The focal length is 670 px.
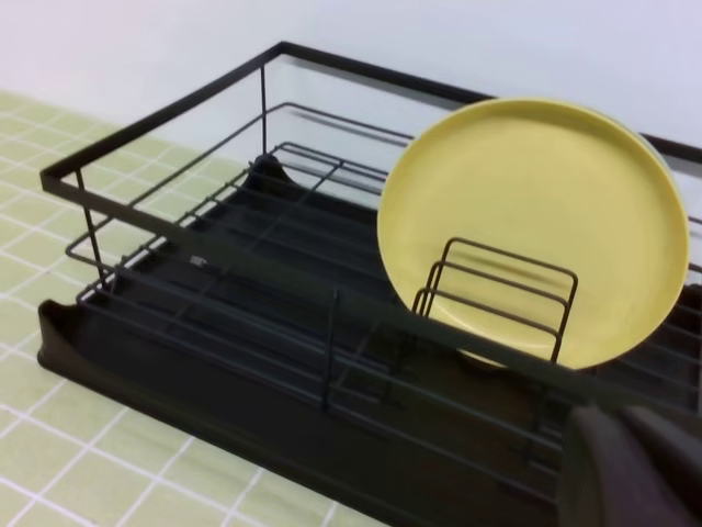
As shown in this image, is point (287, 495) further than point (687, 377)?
No

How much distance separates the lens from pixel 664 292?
40.8 centimetres

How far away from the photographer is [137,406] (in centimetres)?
41.4

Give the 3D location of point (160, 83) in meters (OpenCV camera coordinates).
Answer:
(-0.189, -0.210, 0.710)

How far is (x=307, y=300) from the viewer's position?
506 mm

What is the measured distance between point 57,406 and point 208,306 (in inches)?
4.52

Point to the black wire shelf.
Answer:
(219, 329)

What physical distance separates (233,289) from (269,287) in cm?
2.8

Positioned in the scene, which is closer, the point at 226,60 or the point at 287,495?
the point at 287,495

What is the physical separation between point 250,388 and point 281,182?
0.868 feet

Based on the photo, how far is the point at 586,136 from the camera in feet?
1.28

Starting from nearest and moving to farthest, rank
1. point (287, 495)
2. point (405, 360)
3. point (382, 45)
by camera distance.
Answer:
point (287, 495) → point (405, 360) → point (382, 45)

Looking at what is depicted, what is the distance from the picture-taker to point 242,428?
1.309ft

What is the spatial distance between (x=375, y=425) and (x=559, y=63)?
327 mm

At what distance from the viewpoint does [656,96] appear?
516 mm

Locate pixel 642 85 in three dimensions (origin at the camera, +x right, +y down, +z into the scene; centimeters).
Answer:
(23.2, -15.2, 51.6)

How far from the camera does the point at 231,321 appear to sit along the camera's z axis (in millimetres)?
477

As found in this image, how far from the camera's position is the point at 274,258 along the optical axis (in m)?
0.55
